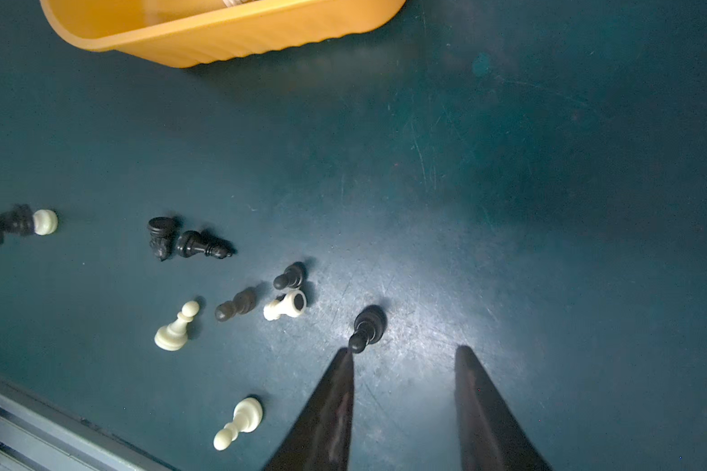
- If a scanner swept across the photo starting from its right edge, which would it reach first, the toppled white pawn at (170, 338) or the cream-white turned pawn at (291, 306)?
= the cream-white turned pawn
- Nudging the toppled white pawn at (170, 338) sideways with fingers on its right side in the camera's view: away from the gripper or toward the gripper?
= away from the gripper
